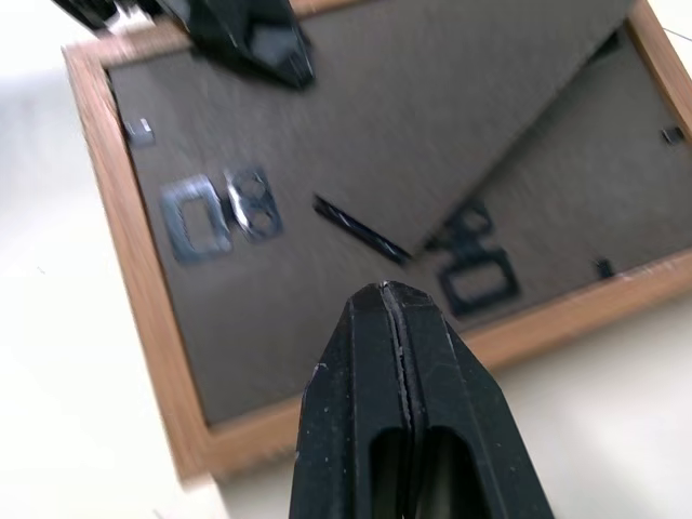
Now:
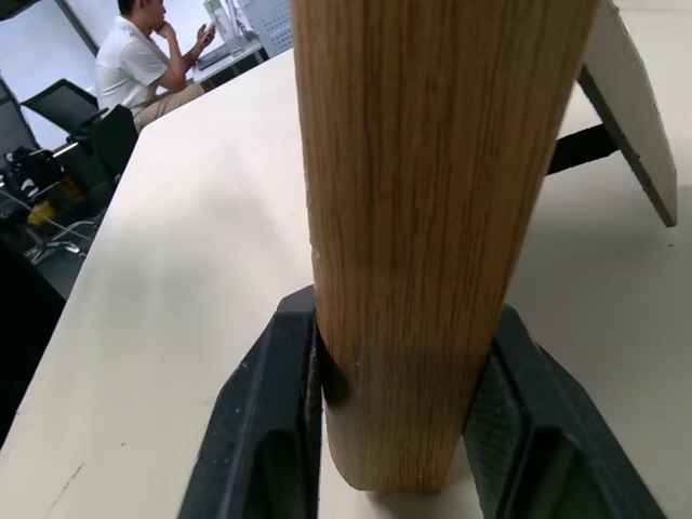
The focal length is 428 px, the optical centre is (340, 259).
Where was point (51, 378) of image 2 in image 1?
out of view
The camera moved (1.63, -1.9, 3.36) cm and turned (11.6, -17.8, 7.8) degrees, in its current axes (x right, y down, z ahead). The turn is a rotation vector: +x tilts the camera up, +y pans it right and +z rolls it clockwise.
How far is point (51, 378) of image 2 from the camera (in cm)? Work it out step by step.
Same point in image 1: out of view, so can't triangulate
Estimated depth ≈ 20.4 cm
